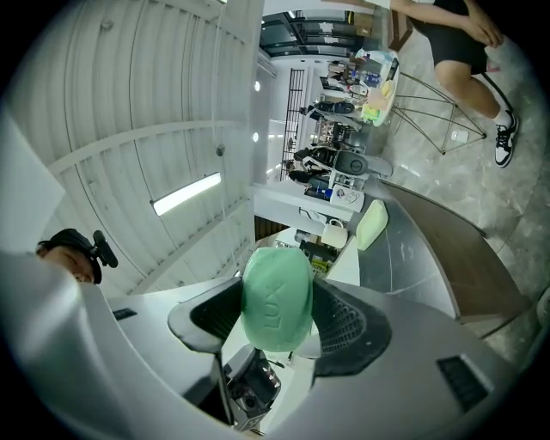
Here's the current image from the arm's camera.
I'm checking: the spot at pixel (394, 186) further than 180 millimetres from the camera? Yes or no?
Yes

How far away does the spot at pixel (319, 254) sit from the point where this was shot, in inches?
Approximately 23.4 inches

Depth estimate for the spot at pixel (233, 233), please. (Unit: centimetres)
Approximately 367.5 centimetres

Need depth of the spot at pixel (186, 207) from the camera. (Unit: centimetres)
Approximately 197.2 centimetres

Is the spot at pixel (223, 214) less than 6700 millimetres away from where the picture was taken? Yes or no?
Yes

